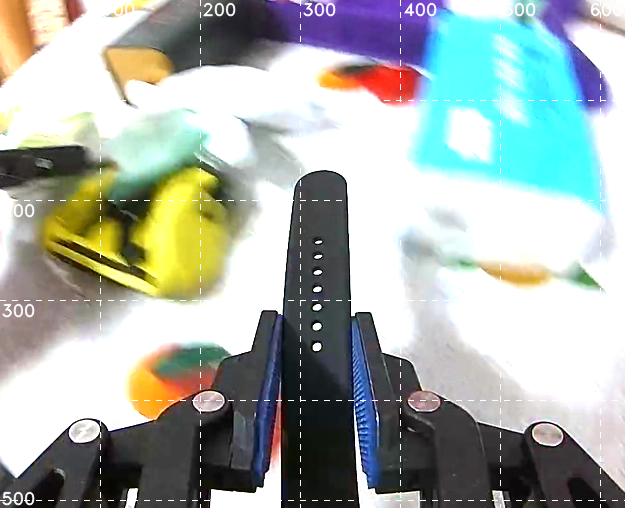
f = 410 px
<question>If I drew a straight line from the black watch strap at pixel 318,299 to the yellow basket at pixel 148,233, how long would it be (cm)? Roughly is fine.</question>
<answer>12cm</answer>
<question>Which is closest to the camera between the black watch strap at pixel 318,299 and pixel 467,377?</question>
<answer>the black watch strap at pixel 318,299</answer>
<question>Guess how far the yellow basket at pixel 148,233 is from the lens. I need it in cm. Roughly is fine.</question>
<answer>20cm</answer>
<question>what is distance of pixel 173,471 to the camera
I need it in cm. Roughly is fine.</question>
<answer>6cm</answer>
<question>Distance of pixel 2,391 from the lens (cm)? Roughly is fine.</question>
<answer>18cm</answer>
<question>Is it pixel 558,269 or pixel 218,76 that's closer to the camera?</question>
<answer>pixel 558,269</answer>
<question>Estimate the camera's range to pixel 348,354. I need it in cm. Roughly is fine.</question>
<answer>11cm</answer>
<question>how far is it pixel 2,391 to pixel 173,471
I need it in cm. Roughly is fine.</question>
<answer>20cm</answer>
